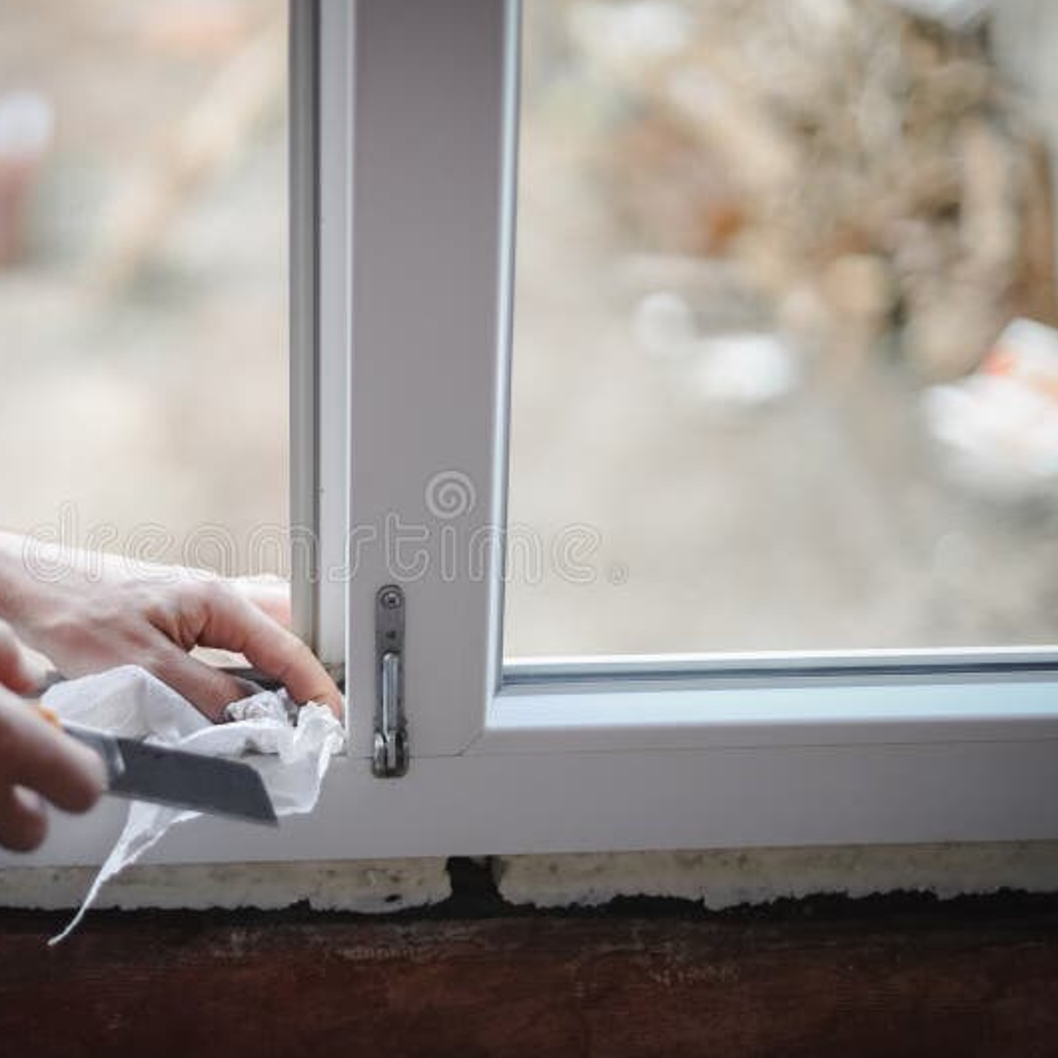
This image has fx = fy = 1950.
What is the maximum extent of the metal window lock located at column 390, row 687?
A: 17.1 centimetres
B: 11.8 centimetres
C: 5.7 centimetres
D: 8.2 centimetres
D
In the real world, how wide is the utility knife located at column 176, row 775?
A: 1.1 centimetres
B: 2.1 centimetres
B
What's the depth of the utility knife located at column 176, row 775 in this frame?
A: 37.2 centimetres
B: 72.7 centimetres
B
